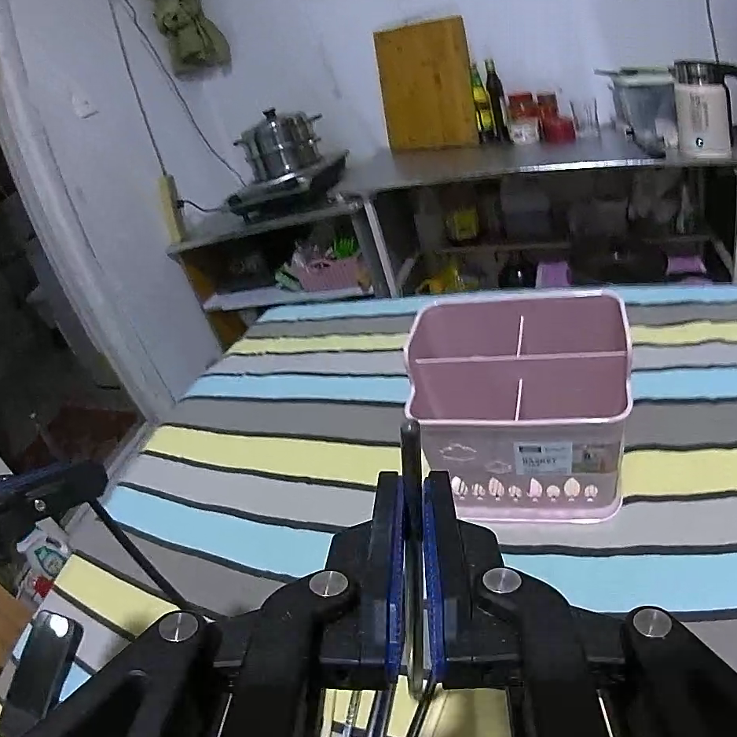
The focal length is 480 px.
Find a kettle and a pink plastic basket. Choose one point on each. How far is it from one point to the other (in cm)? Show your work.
Kettle: at (705, 120), depth ≈ 85.8 cm
Pink plastic basket: at (522, 401), depth ≈ 32.8 cm
Gap in the image plane ≈ 85.1 cm
Depth gap = 85.8 - 32.8 = 53.0 cm
Total distance = √(gap in the image plane² + depth gap²) = √(85.1² + 53.0²) = 100.3 cm
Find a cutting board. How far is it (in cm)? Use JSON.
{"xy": [421, 60], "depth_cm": 131.9}
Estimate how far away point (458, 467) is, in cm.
33.2
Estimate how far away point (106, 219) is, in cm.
123.4
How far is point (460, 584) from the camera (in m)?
0.081
